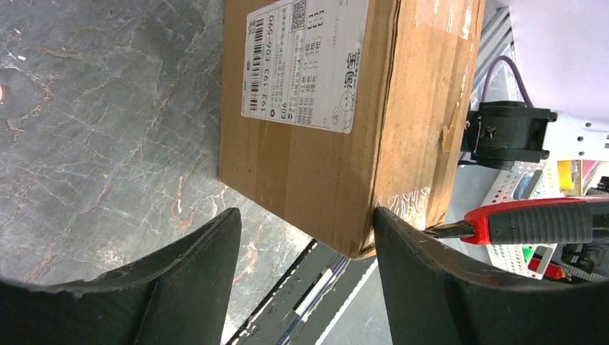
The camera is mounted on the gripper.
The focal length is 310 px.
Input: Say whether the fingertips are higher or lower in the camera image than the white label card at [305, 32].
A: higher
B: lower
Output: B
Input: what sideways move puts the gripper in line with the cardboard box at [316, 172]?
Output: Right: 0.006 m.
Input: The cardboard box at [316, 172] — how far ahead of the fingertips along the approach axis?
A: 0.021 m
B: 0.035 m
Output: A
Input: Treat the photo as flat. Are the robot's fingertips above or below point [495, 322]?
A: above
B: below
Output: A
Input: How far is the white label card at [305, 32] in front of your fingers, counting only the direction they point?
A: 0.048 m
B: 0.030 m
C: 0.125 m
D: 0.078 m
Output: D
